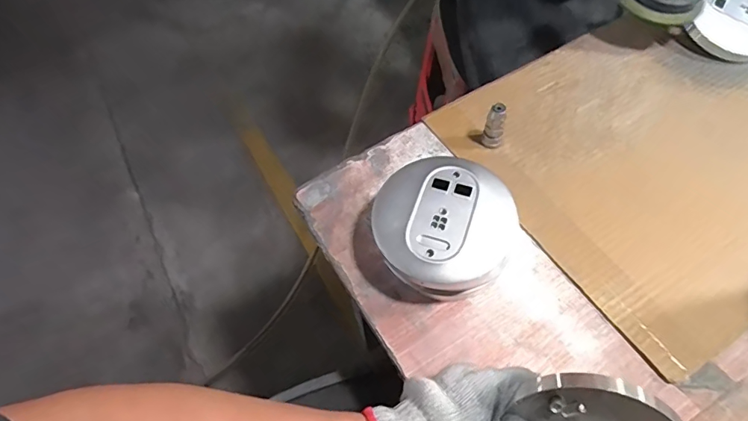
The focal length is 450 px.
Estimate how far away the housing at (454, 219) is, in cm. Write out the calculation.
Endpoints: (371, 228), (520, 228)
Real size ≈ 15.0 cm
Size in pixels = 520 - 371 = 149 px
Depth = focal length · real size / size in pixels = 450 · 15.0 / 149 = 45.3 cm
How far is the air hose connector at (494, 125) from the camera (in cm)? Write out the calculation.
Endpoints: (501, 102), (488, 148)
Real size ≈ 5.5 cm
Size in pixels = √((501 - 488)² + (148 - 102)²) = 48 px
Depth = focal length · real size / size in pixels = 450 · 5.5 / 48 = 51.6 cm
